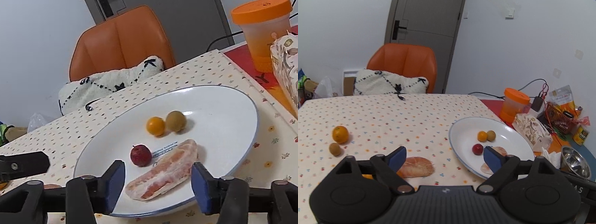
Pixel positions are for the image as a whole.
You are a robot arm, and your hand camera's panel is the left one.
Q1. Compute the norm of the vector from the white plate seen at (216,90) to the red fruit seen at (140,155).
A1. 11.5 cm

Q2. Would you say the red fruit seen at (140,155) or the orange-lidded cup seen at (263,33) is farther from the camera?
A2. the orange-lidded cup

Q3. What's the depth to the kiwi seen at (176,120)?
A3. 28.0 cm

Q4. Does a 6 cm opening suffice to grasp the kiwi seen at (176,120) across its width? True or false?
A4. true

